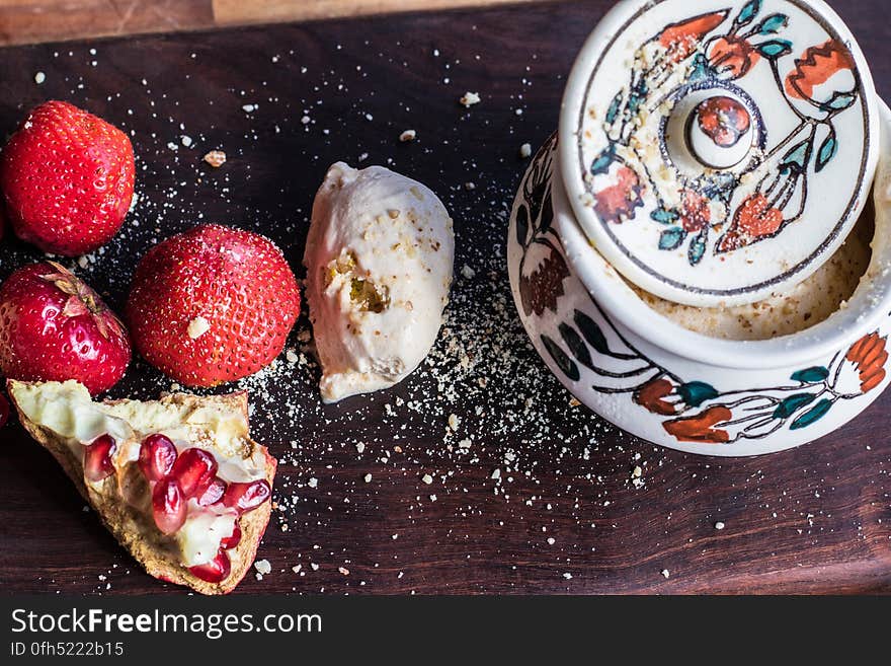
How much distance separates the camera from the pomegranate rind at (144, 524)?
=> It's roughly 36.0 cm from the lens.
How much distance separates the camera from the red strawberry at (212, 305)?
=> It's roughly 35.8 cm from the lens.
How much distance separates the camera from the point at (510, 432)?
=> It's roughly 37.6 cm from the lens.
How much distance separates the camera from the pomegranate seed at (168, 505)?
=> It's roughly 34.6 cm from the lens.
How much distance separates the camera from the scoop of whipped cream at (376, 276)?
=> It's roughly 36.3 cm from the lens.
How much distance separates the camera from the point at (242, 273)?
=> It's roughly 36.0 cm from the lens.
